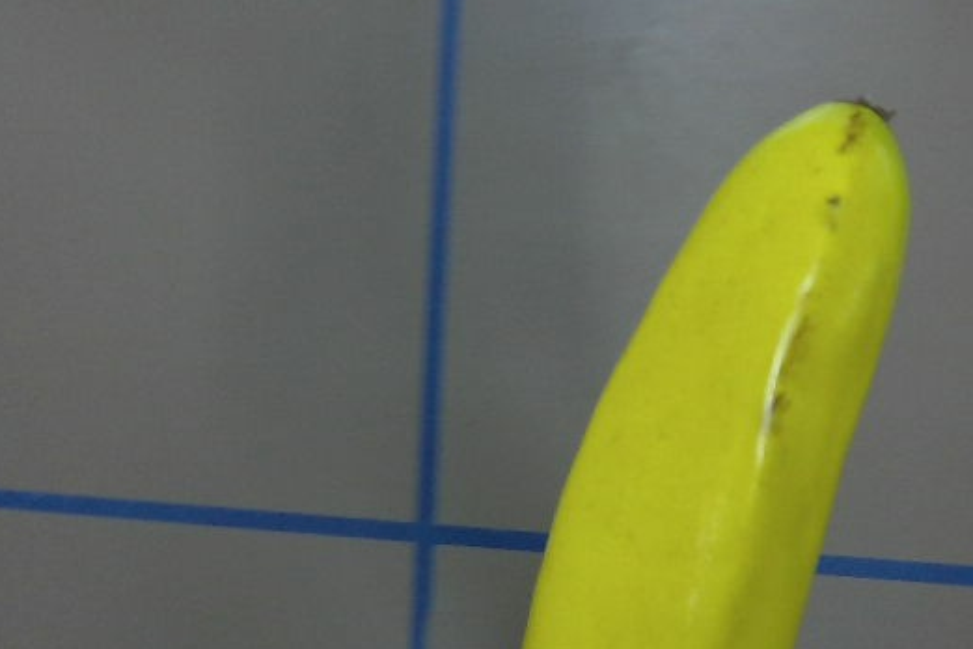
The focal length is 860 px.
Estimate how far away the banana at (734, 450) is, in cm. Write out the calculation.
True span ≈ 3.8 cm
Edge pixels: (595, 411), (837, 480)
Span in pixels = √((837 - 595)² + (480 - 411)²) = 252 px
Distance from the camera = focal length × true span / span in pixels = 860 × 3.8 / 252 = 13.0 cm
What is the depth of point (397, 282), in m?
0.44
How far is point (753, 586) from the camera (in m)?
0.12
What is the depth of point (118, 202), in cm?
45.0
